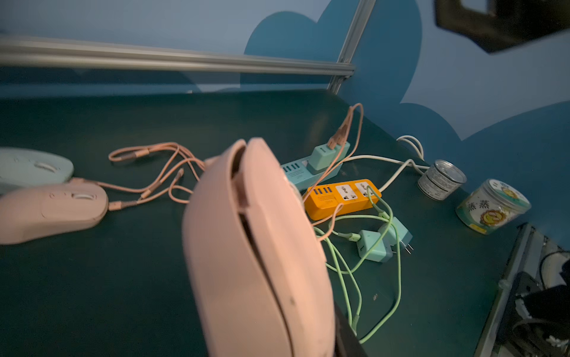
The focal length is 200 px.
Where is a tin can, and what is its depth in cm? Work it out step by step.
Location: (441, 179)
Edges: (427, 195), (455, 166)
Span in the image = sqrt((455 - 427)^2 + (195 - 166)^2) = 40 px
Actual span: about 9.1 cm
Distance = focal length * actual span / span in the image = 200 * 9.1 / 40 = 45.5 cm
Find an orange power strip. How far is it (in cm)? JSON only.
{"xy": [342, 198], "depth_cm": 34.6}
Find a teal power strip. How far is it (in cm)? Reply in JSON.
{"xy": [296, 173], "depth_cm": 35.6}
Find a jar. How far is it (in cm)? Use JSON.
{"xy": [490, 206], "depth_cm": 40.2}
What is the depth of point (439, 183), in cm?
44.9
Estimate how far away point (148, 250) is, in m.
0.241
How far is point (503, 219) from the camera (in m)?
0.399
